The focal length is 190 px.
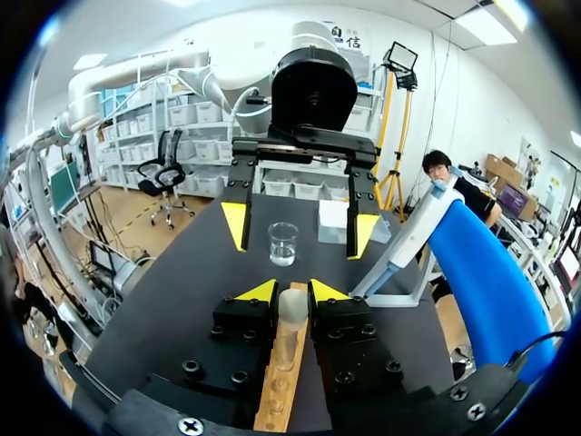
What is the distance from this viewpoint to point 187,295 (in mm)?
325

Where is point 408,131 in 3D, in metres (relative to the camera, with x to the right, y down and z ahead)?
(1.376, -0.979, 1.876)

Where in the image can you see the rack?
[274,403]

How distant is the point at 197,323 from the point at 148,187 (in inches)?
70.44

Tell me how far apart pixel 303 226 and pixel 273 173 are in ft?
5.421

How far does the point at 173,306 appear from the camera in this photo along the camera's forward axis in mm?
294

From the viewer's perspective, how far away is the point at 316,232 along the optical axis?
0.552 m

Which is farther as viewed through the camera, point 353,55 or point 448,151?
point 448,151

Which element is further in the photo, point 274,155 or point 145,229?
point 145,229

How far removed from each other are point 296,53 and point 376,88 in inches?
87.16

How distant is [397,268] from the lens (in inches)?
8.77

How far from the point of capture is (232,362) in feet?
0.162

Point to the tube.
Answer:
(289, 319)

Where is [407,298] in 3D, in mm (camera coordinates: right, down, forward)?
(242, 185, 329)

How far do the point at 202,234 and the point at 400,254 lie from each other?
0.492 metres

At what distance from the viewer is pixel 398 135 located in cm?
190.7

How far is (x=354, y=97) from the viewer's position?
12.5cm

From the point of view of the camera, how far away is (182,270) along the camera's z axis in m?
0.381

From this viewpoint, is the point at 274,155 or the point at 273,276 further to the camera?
the point at 273,276
